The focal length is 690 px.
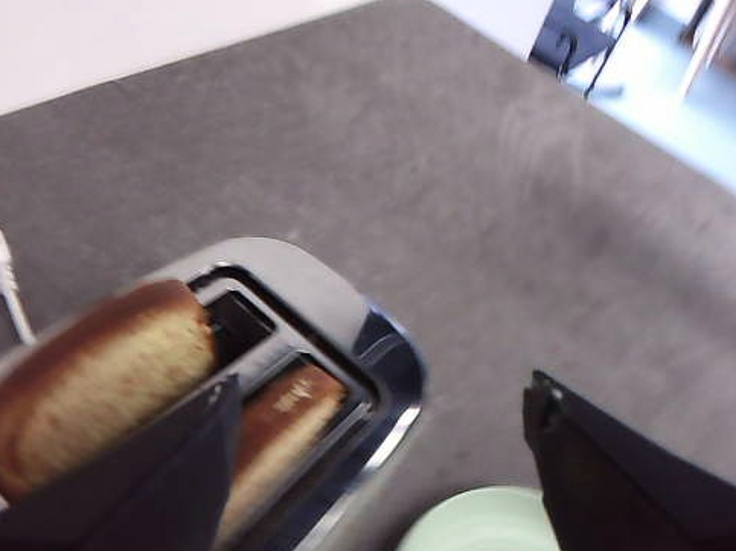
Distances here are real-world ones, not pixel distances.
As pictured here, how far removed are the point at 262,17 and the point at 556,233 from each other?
45.2 centimetres

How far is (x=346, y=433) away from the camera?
1.091 feet

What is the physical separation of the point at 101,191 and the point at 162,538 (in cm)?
62.9

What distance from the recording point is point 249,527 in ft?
0.30

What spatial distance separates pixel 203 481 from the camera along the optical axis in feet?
0.29

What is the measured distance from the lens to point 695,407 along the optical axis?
63.7 centimetres

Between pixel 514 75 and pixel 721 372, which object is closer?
pixel 721 372

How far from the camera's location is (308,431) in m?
0.33

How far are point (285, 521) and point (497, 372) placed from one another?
521mm

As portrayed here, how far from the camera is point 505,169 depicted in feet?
2.67

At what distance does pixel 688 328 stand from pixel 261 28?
0.61 m

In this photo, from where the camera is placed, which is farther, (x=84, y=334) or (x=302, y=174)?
(x=302, y=174)

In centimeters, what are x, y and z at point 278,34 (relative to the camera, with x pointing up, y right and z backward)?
(31.5, -11.7, -89.8)

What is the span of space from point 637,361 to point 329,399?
425mm

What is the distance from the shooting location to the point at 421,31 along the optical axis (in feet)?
3.27

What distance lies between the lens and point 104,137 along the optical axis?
0.69m

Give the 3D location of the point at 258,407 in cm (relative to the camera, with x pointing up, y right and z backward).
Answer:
(-6.2, -5.2, -33.1)

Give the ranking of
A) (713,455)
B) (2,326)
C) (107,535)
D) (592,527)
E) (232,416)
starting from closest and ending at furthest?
1. (107,535)
2. (592,527)
3. (232,416)
4. (2,326)
5. (713,455)

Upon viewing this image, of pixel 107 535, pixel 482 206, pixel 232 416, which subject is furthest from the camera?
pixel 482 206

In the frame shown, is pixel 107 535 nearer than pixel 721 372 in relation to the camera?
Yes

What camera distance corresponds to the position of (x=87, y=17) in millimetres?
673

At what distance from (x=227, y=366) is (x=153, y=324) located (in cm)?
5.4

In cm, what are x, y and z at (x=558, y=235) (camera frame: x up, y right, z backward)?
(4.4, 20.9, -75.5)
